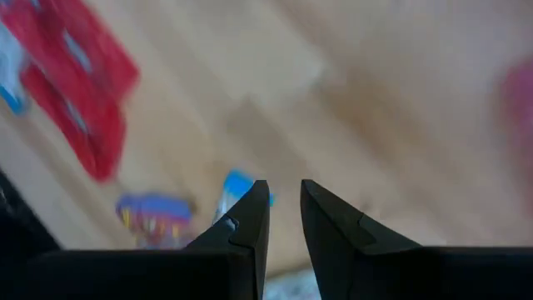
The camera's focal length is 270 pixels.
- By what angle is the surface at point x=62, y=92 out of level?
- 5°.
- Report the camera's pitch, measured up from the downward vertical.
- 28°.
